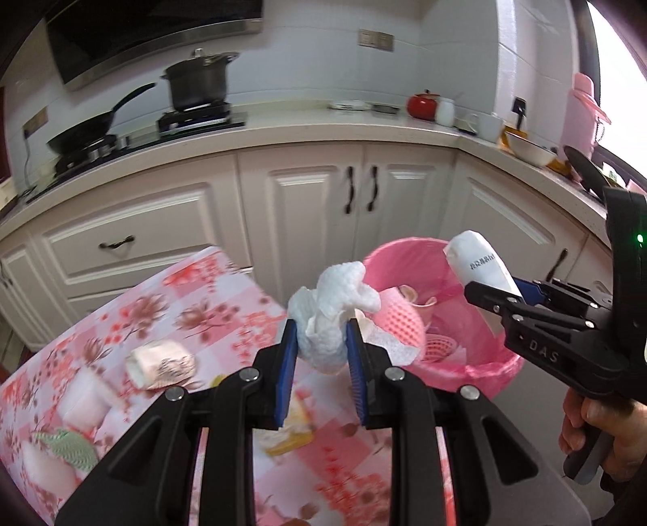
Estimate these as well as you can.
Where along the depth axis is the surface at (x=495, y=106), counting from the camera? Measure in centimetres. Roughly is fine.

Depth: 56 centimetres.

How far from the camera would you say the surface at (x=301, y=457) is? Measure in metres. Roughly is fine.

Looks like 0.19 metres.

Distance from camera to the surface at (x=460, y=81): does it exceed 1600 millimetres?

No.

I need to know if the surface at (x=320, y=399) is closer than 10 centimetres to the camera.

No.

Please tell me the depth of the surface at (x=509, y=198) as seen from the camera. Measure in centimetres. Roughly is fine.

46 centimetres or so.

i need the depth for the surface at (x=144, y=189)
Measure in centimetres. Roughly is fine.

It's 44 centimetres away.

